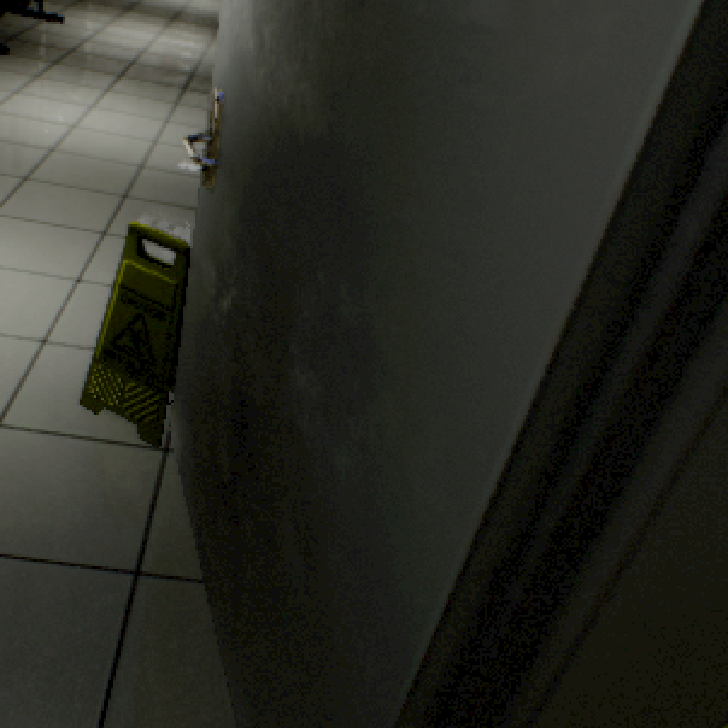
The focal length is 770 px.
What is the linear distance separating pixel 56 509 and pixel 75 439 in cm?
30

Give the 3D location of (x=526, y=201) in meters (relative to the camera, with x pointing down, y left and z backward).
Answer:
(-0.14, -0.14, -0.69)

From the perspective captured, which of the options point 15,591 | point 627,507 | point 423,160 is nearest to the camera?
point 627,507

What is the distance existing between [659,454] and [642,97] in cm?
29

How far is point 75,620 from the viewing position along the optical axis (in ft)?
5.64

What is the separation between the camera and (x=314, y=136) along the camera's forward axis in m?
1.18

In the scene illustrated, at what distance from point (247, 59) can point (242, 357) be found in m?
0.59

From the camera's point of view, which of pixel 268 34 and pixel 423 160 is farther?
pixel 268 34

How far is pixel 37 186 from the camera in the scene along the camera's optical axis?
3767 millimetres

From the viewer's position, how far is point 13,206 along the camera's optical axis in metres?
3.51

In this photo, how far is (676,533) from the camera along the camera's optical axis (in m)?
0.68

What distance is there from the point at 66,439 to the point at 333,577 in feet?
4.69

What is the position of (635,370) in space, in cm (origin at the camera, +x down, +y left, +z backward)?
(1, -22, -65)

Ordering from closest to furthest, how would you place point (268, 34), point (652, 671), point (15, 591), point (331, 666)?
point (652, 671) < point (331, 666) < point (268, 34) < point (15, 591)

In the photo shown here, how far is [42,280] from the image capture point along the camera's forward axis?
299 cm

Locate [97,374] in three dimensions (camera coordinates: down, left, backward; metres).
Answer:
(0.04, 0.83, -2.33)

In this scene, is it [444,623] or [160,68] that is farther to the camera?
[160,68]

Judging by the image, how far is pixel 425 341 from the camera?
85cm

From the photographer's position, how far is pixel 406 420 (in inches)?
35.0

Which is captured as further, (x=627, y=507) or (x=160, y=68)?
(x=160, y=68)

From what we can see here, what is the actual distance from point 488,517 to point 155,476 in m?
1.63

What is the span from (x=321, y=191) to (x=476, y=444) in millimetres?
541

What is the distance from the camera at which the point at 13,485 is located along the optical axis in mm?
2023
